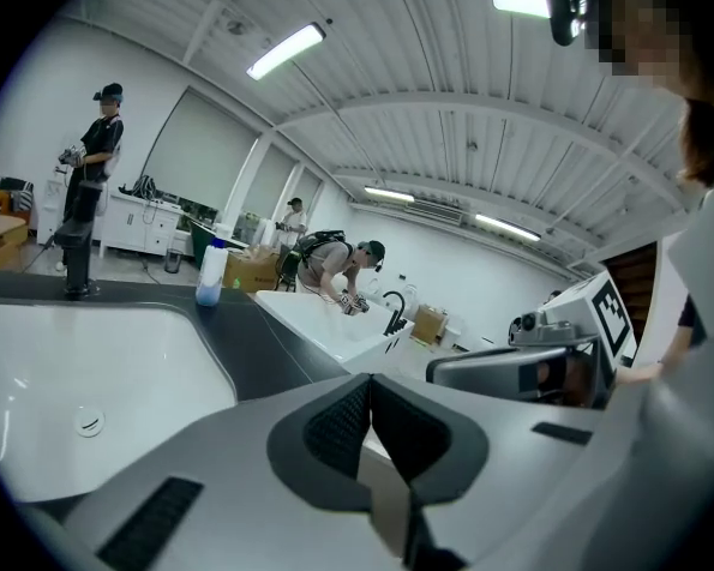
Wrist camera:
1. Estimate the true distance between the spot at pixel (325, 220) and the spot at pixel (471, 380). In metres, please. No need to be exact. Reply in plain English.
The straight-line distance between the spot at pixel (325, 220) and the spot at pixel (471, 380) is 4.89 m.
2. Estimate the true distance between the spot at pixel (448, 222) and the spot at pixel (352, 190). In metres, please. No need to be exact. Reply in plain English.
The straight-line distance between the spot at pixel (448, 222) and the spot at pixel (352, 190) is 2.57 m.
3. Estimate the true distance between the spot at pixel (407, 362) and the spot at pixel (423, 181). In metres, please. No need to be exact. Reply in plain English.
The straight-line distance between the spot at pixel (407, 362) and the spot at pixel (423, 181) is 3.08 m.
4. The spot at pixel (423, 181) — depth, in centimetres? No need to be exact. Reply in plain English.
The camera is separated from the spot at pixel (423, 181) by 293 cm.
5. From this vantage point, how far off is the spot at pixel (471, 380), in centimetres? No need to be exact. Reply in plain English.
The estimated depth of the spot at pixel (471, 380) from the camera is 10 cm.
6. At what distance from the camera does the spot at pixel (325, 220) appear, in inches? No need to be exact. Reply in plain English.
The spot at pixel (325, 220) appears at a camera distance of 180 in.
